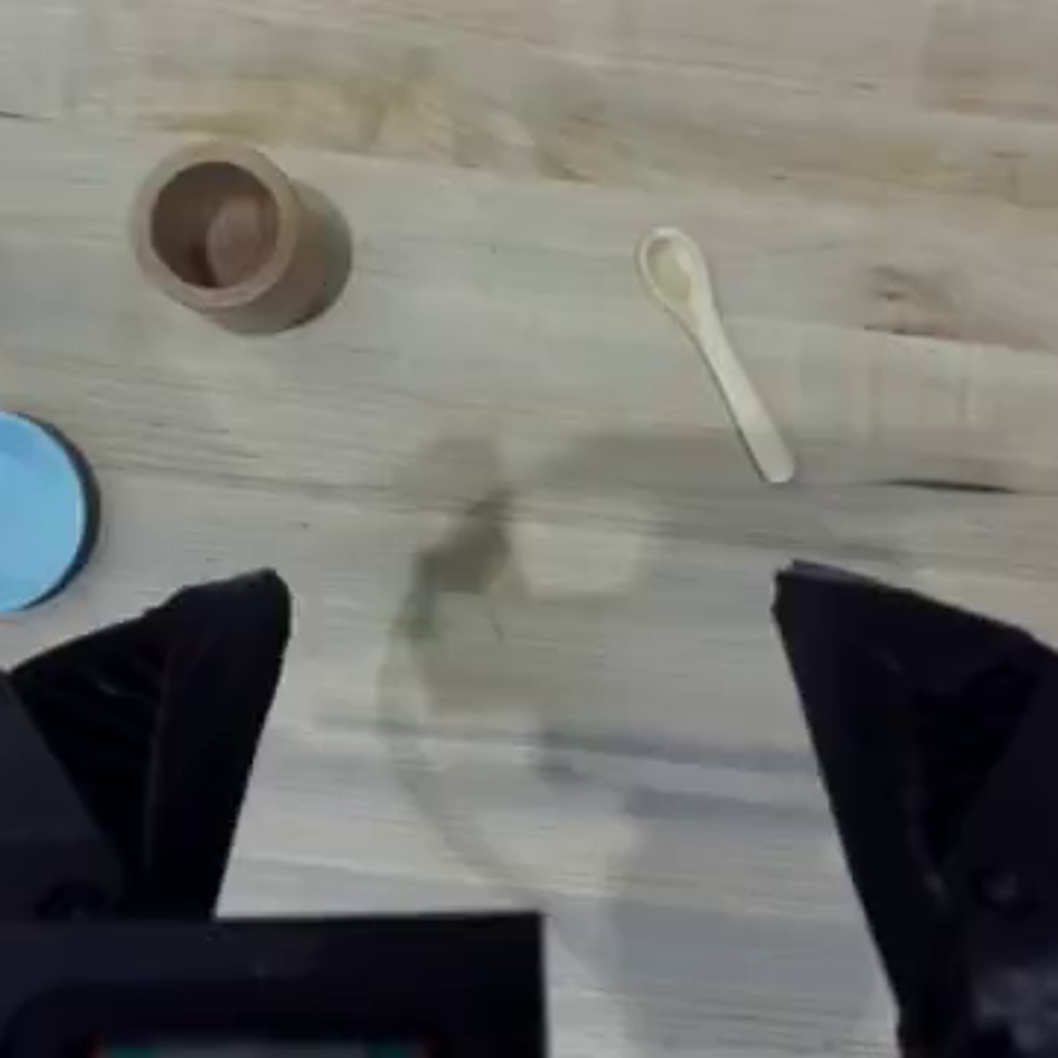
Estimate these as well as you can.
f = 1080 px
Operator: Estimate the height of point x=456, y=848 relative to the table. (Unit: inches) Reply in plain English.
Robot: Relative to the table, the height of point x=456, y=848 is 0.0 in.
